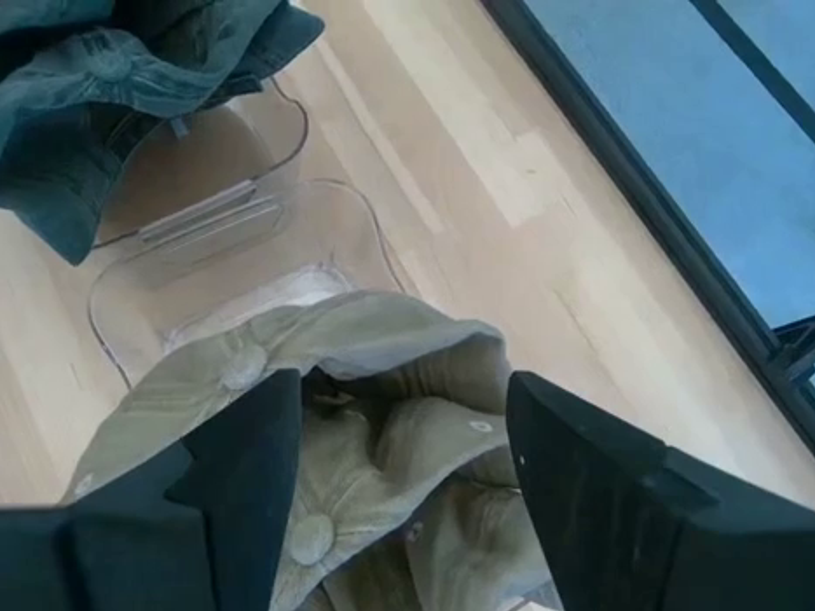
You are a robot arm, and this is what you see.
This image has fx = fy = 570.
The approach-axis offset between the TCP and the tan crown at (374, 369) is 0.098 m.
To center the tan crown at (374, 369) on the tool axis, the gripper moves 0.005 m to the left and 0.040 m down.
